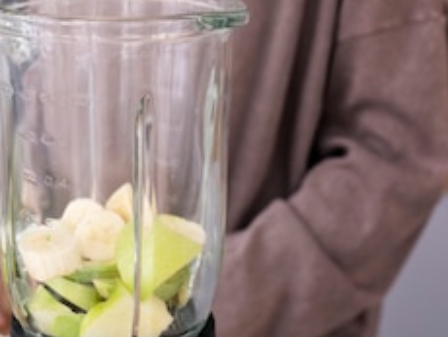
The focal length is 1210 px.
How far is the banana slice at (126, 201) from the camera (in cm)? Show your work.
Edge pixels: (114, 191), (151, 217)
Physical span ~ 2.2 cm
Span in the image = sqrt((151 - 114)**2 + (217 - 191)**2) = 45 px
Depth = focal length * physical span / span in the image = 1210 * 2.2 / 45 = 59.2 cm
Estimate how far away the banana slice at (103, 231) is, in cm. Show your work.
Edge pixels: (102, 205), (84, 259)
Physical span ~ 2.7 cm
Span in the image = sqrt((102 - 84)**2 + (259 - 205)**2) = 57 px
Depth = focal length * physical span / span in the image = 1210 * 2.7 / 57 = 57.3 cm
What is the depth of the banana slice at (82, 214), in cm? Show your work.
Edge pixels: (62, 221), (98, 202)
Physical span ~ 1.9 cm
Span in the image = sqrt((98 - 62)**2 + (221 - 202)**2) = 41 px
Depth = focal length * physical span / span in the image = 1210 * 1.9 / 41 = 56.1 cm
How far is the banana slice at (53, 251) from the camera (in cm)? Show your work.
Edge pixels: (20, 260), (78, 242)
Physical span ~ 2.9 cm
Span in the image = sqrt((78 - 20)**2 + (260 - 242)**2) = 61 px
Depth = focal length * physical span / span in the image = 1210 * 2.9 / 61 = 57.5 cm
